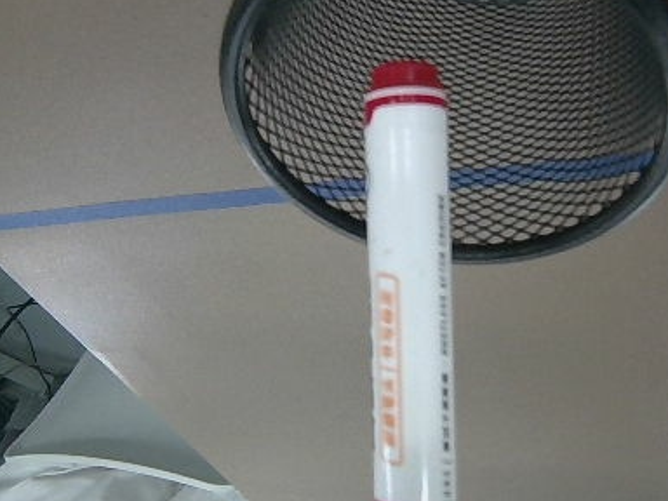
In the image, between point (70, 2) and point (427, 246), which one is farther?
point (70, 2)

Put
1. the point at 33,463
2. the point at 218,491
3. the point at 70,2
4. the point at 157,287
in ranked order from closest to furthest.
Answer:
the point at 70,2, the point at 157,287, the point at 218,491, the point at 33,463

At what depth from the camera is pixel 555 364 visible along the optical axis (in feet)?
1.372

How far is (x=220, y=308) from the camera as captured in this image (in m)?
0.451

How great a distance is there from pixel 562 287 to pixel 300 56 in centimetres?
21.2

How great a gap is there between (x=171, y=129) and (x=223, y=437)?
0.320 m

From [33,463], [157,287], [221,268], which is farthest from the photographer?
[33,463]

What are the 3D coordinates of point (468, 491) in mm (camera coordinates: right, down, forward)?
(97, 174, 578)

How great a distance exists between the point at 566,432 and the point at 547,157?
312 mm

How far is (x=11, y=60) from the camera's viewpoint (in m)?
0.331

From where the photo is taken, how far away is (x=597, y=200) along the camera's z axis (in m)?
0.180

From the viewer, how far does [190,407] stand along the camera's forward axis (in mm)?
569

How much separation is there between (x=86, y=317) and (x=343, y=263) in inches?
7.46

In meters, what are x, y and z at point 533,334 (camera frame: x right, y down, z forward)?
(0.100, 0.042, 0.401)

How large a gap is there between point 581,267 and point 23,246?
0.960ft

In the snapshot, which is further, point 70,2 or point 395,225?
point 70,2

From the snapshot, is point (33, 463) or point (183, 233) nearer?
point (183, 233)

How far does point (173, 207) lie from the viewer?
38.5 centimetres

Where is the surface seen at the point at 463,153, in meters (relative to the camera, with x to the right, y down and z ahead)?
(0.035, -0.026, 0.218)

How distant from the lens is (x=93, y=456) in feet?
3.281

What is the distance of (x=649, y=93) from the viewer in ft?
0.530

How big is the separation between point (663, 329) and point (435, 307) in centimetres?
27.7

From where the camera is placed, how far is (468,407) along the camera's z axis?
1.565ft
